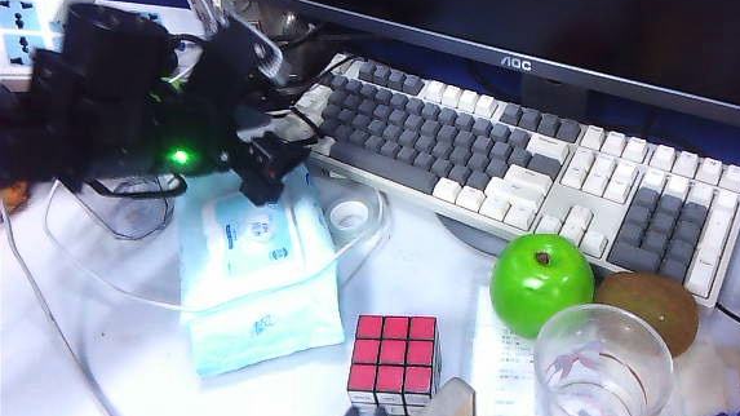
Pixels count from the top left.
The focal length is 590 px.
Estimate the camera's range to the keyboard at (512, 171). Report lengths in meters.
It's 0.534m away.
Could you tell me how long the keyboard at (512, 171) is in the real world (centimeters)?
Looks like 43.4cm.
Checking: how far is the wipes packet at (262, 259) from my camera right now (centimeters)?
The camera is 48.8cm from the wipes packet at (262, 259).
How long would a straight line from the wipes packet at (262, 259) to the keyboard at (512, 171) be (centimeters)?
I get 23.1cm.
